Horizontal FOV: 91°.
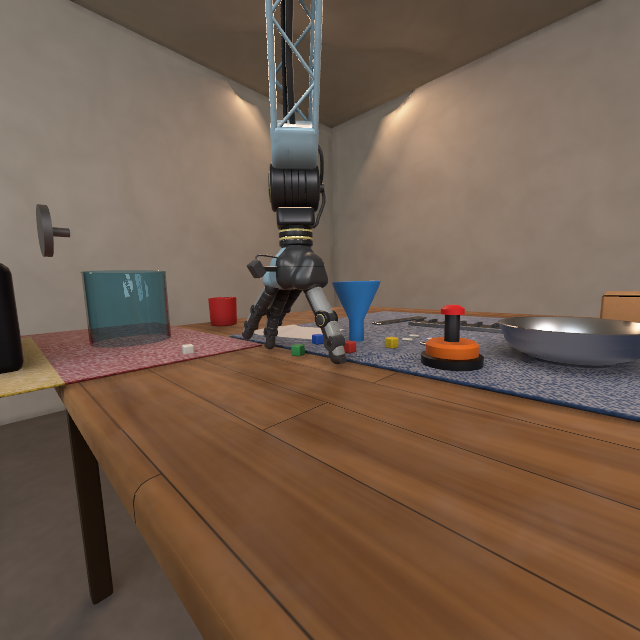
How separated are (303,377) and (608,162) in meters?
3.057

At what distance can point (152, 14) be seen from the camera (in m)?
2.249

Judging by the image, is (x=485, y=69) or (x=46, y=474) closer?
(x=46, y=474)

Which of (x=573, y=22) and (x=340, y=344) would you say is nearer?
(x=340, y=344)

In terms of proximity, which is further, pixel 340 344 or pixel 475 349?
pixel 340 344

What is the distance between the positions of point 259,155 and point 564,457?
3.628m

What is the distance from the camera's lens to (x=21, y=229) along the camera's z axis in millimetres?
2033

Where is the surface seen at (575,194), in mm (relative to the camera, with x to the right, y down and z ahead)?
(1976, -971, 2427)

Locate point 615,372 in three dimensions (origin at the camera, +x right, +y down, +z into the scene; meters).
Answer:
(0.397, 0.071, 0.422)

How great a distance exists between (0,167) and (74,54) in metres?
0.953

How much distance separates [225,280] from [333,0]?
2.284 metres

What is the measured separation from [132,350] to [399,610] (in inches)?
26.32

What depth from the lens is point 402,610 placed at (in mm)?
132

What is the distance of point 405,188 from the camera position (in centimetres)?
339.0

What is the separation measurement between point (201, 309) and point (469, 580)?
303.8 cm

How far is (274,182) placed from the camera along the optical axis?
503 mm

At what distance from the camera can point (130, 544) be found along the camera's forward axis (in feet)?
3.518

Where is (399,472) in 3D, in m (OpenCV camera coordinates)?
(0.057, 0.110, 0.227)

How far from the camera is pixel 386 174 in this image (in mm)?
3530

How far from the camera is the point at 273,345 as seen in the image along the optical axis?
638 millimetres

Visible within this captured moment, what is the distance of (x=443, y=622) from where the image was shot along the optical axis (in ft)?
0.418

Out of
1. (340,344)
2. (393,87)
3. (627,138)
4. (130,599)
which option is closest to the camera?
(340,344)

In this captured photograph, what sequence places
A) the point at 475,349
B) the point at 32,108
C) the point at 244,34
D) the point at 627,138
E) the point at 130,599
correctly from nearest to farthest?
the point at 475,349, the point at 130,599, the point at 32,108, the point at 627,138, the point at 244,34
